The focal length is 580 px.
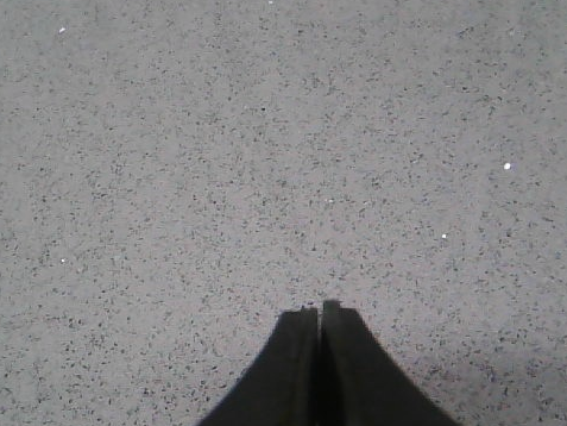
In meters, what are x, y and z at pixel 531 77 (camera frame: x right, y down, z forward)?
(0.167, -0.091, 0.386)

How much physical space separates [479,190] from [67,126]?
0.31m

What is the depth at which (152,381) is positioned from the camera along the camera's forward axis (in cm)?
34.5

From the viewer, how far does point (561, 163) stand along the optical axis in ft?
1.15

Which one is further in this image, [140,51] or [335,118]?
[140,51]

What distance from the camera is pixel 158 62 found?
47.8 centimetres

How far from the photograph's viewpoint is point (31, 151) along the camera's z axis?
1.511 feet

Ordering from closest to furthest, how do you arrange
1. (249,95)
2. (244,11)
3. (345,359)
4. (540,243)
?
(345,359) < (540,243) < (249,95) < (244,11)

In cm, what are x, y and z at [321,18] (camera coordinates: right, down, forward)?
(3.0, -15.3, 46.0)

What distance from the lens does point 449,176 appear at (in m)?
0.36

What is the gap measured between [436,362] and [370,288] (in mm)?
56

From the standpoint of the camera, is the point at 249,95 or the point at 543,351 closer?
the point at 543,351

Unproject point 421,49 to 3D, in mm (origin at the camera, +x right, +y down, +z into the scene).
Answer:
(101, -119, 421)

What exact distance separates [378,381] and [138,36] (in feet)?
1.53

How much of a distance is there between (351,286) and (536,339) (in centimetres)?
10.5

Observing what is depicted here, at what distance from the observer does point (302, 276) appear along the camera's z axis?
0.35 meters

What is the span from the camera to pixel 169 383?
1.120 ft

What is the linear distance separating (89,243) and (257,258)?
12.0 centimetres

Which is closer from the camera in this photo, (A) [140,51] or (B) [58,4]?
(A) [140,51]

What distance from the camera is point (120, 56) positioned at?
0.49m

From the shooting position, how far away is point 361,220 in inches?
14.31

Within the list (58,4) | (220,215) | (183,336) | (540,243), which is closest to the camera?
(540,243)

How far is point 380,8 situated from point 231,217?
8.07 inches
